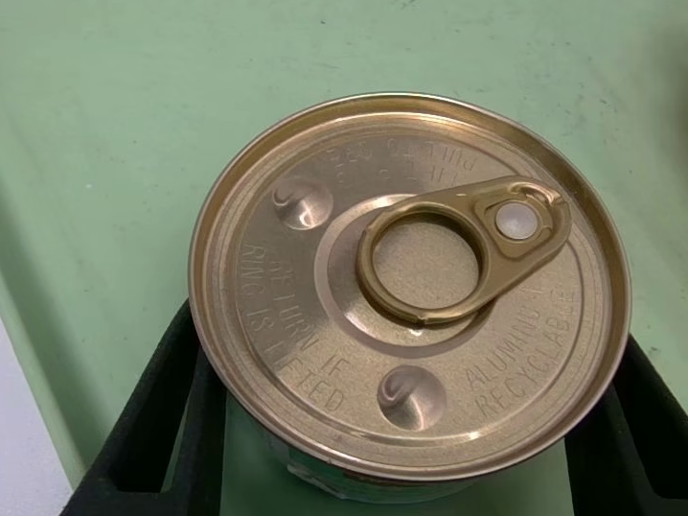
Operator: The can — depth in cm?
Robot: The z-distance from the camera to the can is 9.4 centimeters.
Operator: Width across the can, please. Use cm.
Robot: The physical width of the can comes out to 6.7 centimeters.
